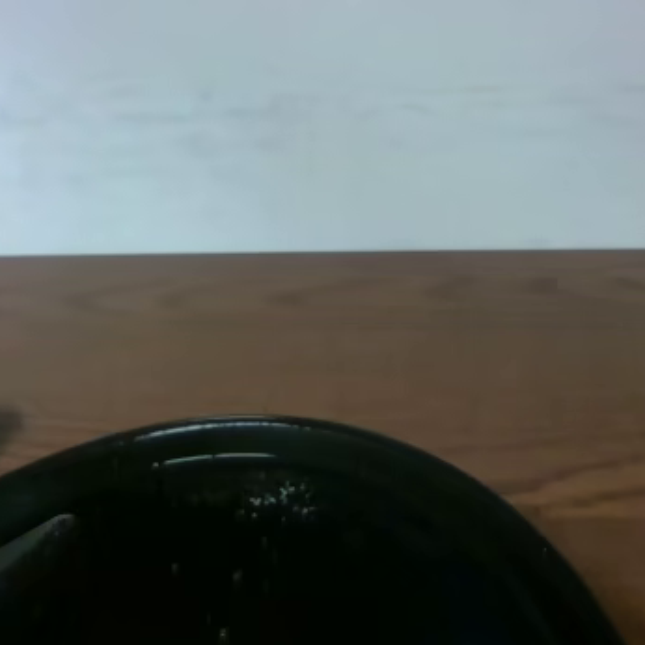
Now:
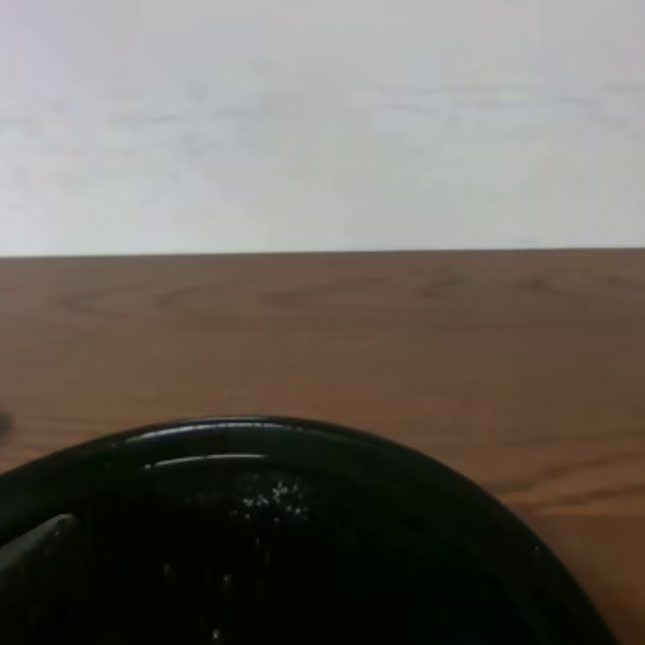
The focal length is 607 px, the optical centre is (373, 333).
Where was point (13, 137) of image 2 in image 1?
[22, 136]
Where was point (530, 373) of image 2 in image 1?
[537, 374]
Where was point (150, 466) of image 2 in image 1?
[158, 465]
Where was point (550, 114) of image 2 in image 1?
[558, 115]
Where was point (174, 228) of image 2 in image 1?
[181, 227]
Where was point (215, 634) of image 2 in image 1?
[222, 632]
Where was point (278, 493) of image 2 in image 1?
[285, 492]
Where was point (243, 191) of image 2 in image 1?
[250, 190]
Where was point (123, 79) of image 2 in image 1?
[132, 78]
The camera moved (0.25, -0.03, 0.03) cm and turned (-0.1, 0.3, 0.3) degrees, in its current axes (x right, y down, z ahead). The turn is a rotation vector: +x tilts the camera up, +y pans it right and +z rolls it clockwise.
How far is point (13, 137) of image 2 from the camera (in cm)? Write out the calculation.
Match in image 1: (22, 136)
Lens distortion: small
Corrected for the turn = (22, 136) rotated by (0.1, -0.3, -0.3) degrees = (17, 136)
Shift in x = 17 - 13 = 4 px, too small to triangulate
Estimated depth ≈ 56.9 cm
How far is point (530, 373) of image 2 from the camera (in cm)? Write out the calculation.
Match in image 1: (537, 374)
Lens distortion: small
Corrected for the turn = (537, 374) rotated by (0.1, -0.3, -0.3) degrees = (534, 372)
Shift in x = 534 - 530 = 4 px, too small to triangulate
Estimated depth ≈ 42.2 cm
